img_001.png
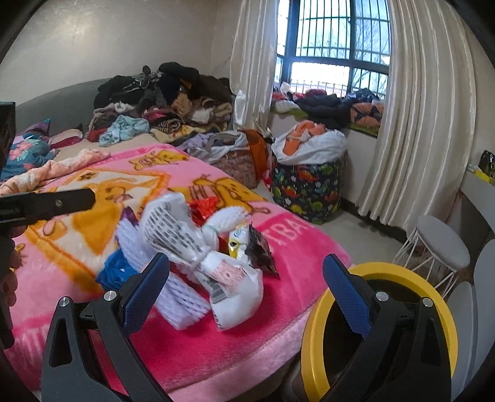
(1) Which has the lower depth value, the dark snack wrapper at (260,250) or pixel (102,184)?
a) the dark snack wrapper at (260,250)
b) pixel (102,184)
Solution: a
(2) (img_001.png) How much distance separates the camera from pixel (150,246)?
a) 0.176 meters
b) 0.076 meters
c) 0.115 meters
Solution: a
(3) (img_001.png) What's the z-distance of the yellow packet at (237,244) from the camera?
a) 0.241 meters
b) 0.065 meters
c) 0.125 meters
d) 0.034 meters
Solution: a
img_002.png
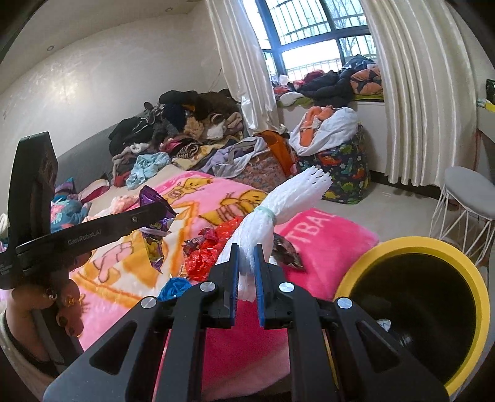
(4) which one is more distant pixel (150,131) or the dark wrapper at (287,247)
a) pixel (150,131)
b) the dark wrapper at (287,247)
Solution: a
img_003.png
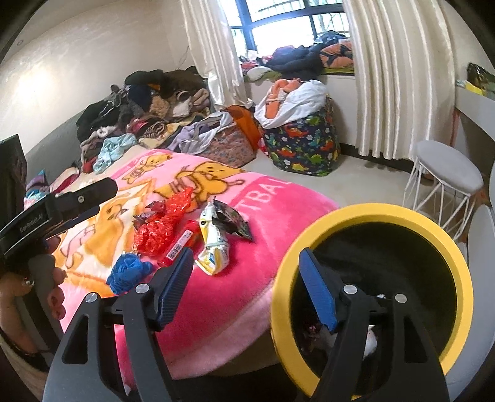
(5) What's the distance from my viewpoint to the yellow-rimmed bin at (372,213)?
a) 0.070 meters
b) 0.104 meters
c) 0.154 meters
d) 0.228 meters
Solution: d
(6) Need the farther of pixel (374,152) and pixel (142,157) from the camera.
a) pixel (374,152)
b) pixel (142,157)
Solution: a
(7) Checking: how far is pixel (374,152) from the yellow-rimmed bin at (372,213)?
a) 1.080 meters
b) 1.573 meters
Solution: a
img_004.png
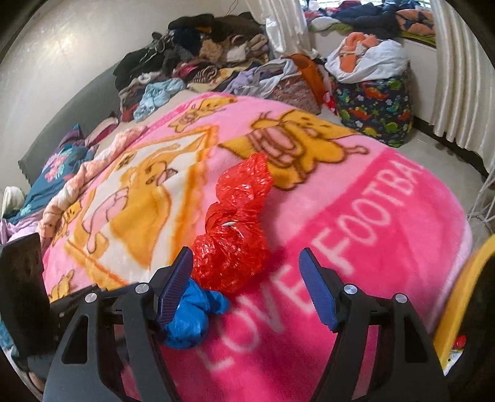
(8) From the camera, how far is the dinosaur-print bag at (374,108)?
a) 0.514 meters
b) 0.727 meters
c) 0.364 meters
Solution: b
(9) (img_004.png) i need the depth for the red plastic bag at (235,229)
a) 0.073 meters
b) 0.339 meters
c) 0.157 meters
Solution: c
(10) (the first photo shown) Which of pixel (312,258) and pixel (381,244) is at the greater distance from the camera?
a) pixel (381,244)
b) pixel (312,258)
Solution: a
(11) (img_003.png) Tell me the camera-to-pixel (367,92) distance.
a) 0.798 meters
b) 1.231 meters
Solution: a
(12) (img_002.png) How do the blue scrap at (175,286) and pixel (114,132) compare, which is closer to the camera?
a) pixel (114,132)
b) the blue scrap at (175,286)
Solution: b
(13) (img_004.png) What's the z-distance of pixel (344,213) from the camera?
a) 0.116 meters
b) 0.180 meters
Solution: b
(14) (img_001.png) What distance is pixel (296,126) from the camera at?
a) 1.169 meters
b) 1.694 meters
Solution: a
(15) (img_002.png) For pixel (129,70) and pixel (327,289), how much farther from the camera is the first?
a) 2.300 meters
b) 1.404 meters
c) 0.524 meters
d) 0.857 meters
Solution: b
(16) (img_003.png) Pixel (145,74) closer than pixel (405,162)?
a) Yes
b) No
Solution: b
